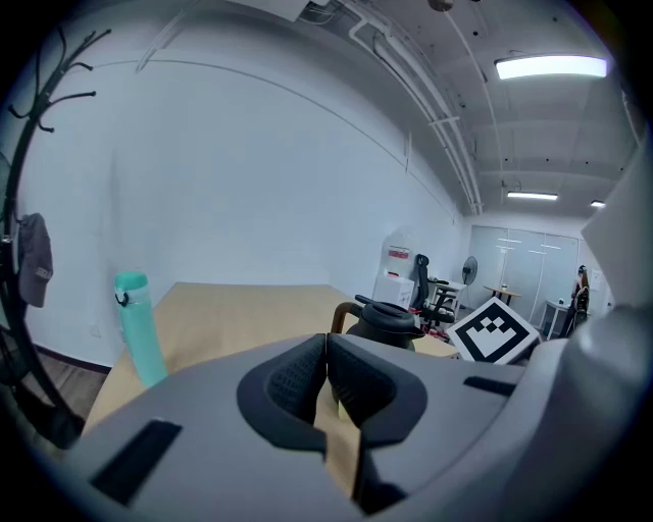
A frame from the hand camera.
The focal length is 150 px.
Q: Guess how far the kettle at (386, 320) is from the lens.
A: 24 centimetres
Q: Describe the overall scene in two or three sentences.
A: A gripper with dark jaws reaches over a light wooden table in a large white room, with a bottle and a dark pot with a handle in front of it. Further back are an office chair, a fan, more furniture and a glass partition. Bright ceiling lights and exposed pipes run overhead.
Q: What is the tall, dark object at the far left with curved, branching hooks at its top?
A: It is a coat rack.
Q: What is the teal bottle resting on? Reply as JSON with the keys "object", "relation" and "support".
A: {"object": "teal bottle", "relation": "on", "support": "wooden table"}
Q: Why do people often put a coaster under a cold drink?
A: A coaster catches the condensation so that it doesn't mark the table.
